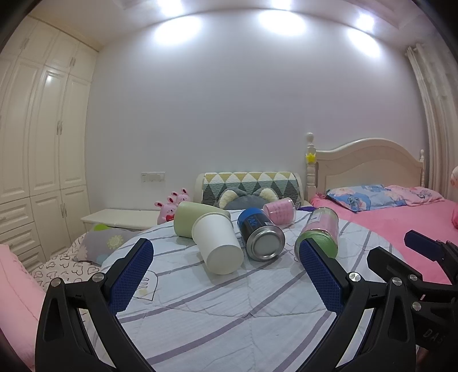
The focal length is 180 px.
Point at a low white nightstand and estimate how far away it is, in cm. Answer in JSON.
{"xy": [124, 219], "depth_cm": 126.5}
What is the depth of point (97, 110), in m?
1.408
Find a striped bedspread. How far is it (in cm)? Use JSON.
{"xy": [263, 317], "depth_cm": 14.3}
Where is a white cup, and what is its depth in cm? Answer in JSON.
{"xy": [213, 235], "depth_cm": 24.0}
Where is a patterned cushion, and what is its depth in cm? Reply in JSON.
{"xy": [283, 182], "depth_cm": 115.6}
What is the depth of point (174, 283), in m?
0.202
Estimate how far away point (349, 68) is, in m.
1.085
